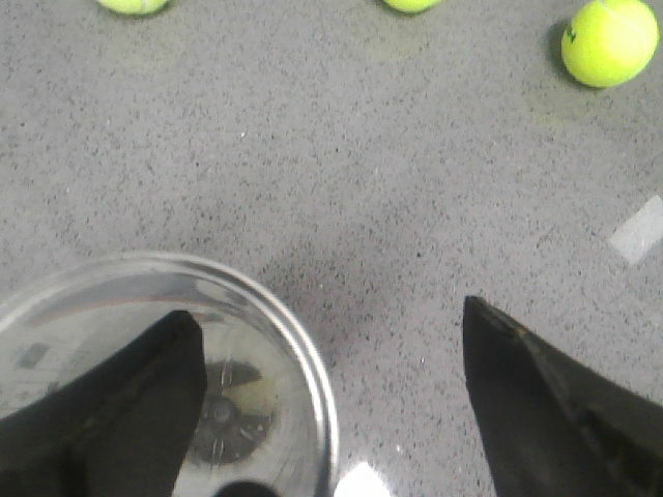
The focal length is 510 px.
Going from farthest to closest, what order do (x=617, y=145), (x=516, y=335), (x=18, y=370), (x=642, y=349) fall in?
(x=617, y=145) → (x=642, y=349) → (x=18, y=370) → (x=516, y=335)

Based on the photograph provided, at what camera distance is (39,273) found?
11.71 inches

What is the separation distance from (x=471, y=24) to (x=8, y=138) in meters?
0.353

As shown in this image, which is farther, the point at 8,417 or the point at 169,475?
the point at 169,475

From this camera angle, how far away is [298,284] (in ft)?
1.056

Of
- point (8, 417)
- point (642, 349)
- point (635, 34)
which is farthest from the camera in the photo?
point (635, 34)

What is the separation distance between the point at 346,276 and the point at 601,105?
26.3 centimetres

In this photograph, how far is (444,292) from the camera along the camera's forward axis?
33.7cm

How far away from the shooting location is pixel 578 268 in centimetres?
36.1

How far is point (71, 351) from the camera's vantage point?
0.286 m

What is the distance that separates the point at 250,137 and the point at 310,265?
0.100 m

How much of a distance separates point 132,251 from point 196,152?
78mm

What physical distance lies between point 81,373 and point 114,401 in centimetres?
23.8

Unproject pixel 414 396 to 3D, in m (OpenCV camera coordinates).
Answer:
(0.050, 0.104, 0.310)

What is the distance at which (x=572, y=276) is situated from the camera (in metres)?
0.358

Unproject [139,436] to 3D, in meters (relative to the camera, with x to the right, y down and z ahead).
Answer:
(-0.032, 0.035, 0.085)

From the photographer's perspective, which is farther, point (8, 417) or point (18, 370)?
point (18, 370)

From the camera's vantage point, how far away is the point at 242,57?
374 millimetres

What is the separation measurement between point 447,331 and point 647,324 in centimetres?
14.8

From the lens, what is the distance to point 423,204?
0.357m

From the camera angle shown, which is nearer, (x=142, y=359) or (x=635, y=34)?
(x=142, y=359)

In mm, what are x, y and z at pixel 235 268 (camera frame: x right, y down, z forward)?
(-61, 27, 318)

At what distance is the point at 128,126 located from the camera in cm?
33.9
